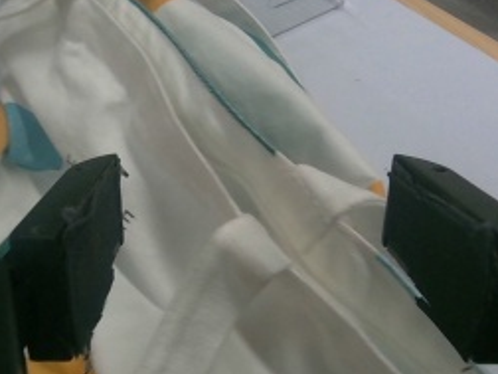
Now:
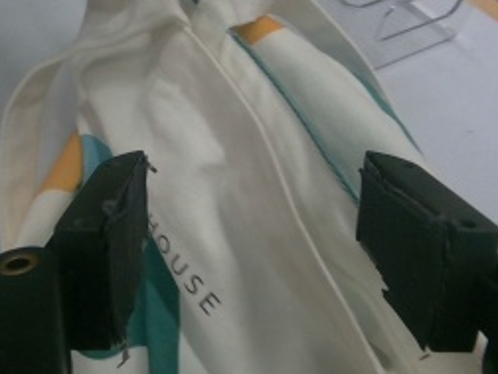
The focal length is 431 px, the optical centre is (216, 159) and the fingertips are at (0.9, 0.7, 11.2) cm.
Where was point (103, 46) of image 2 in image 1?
[15, 14]
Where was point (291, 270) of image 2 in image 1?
[185, 174]
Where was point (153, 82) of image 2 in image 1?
[61, 42]
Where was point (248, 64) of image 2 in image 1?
[139, 17]
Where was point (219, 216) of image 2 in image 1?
[126, 144]
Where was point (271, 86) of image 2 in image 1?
[163, 36]
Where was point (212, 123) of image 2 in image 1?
[114, 70]
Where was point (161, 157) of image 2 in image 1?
[74, 104]
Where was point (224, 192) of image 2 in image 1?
[128, 124]
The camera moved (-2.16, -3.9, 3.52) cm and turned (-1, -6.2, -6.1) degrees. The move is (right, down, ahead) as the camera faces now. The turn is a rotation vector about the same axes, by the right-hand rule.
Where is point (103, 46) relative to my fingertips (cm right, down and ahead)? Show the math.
Same point in image 1: (15, 14)
Lens distortion: small
Corrected for the turn = (15, 14) rotated by (1, 6.2, 6.1) degrees = (84, -6)
Disparity in y = -6 - 46 = -52 px
Pixels from centre = -6 - 159 = -165 px
Depth = (focal length * move down - pixels from centre * move ahead) / disparity = (431 * (-3.9) - (-165) * 3.52) / (-52) = (-1680.9 - (-580.8)) / (-52) = -1100.1 / (-52) = 21.2 cm
Right of the camera = (x - centre x) * depth / focal length = (103 - 216) * 21.2 / 431 = -5.6 cm
Down from the camera = (y - centre y) * depth / focal length = (46 - 159) * 21.2 / 431 = -5.6 cm
Offset = (right, down, depth) - fingertips = (-5.6, -5.6, 21.2) - (0.9, 0.7, 11.2) = (-6.5, -6.3, 10.0) cm
Between the fingers? no
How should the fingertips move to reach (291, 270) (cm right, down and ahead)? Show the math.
Same point in image 1: (185, 174)
Lens distortion: small
Corrected for the turn = (185, 174) rotated by (1, 6.2, 6.1) degrees = (231, 166)
Disparity in y = 166 - 270 = -104 px
Pixels from centre = 166 - 159 = 7 px
Depth = (focal length * move down - pixels from centre * move ahead) / disparity = (431 * (-3.9) - 7 * 3.52) / (-104) = (-1680.9 - 24.64) / (-104) = -1705.54 / (-104) = 16.4 cm
Right of the camera = (x - centre x) * depth / focal length = (291 - 216) * 16.4 / 431 = 2.9 cm
Down from the camera = (y - centre y) * depth / focal length = (270 - 159) * 16.4 / 431 = 4.2 cm
Offset = (right, down, depth) - fingertips = (2.9, 4.2, 16.4) - (0.9, 0.7, 11.2) = (2.0, 3.5, 5.2) cm
Between the fingers? no
